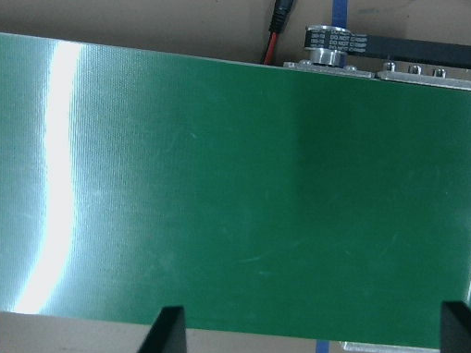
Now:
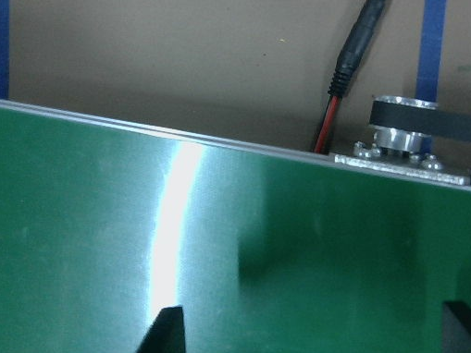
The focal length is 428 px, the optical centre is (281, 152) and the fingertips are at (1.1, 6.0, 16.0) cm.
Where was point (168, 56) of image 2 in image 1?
[136, 2]
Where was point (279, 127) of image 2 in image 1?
[232, 57]
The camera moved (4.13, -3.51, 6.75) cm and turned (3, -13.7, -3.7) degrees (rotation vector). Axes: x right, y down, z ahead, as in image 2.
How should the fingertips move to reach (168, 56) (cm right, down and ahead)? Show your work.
Match in image 1: (136, 2)
Lens distortion: small
Corrected for the turn = (136, 2) rotated by (-3, 13.7, 3.7) degrees = (253, 28)
Shift in x = 253 − 168 = 85 px
Pixels from centre = 253 − 281 = -28 px
Depth = (focal length × move right − pixels from centre × move ahead) ÷ shift = (428 × 4.13 − (-28) × 6.75) ÷ 85 = (1767.64 − (-189)) ÷ 85 = 1956.64 ÷ 85 = 23.0 cm
Right of the camera = (x − centre x) × depth ÷ focal length = (168 − 281) × 23.0 ÷ 428 = -6.1 cm
Down from the camera = (y − centre y) × depth ÷ focal length = (56 − 152) × 23.0 ÷ 428 = -5.2 cm
Offset = (right, down, depth) − fingertips = (-6.1, -5.2, 23.0) − (1.1, 6.0, 16.0) = (-7.2, -11.2, 7.0) cm
If I closed now, would that point be between the fingertips? no
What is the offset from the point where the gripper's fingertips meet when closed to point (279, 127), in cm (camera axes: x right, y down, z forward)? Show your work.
Match in image 1: (232, 57)
Lens distortion: small
Corrected for the turn = (232, 57) rotated by (-3, 13.7, 3.7) degrees = (340, 80)
Shift in x = 340 − 279 = 61 px
Pixels from centre = 340 − 281 = 59 px
Depth = (focal length × move right − pixels from centre × move ahead) ÷ shift = (428 × 4.13 − 59 × 6.75) ÷ 61 = (1767.64 − 398.25) ÷ 61 = 1369.39 ÷ 61 = 22.4 cm
Right of the camera = (x − centre x) × depth ÷ focal length = (279 − 281) × 22.4 ÷ 428 = -0.1 cm
Down from the camera = (y − centre y) × depth ÷ focal length = (127 − 152) × 22.4 ÷ 428 = -1.3 cm
Offset = (right, down, depth) − fingertips = (-0.1, -1.3, 22.4) − (1.1, 6.0, 16.0) = (-1.2, -7.3, 6.4) cm
If I closed now, would that point be between the fingertips? no
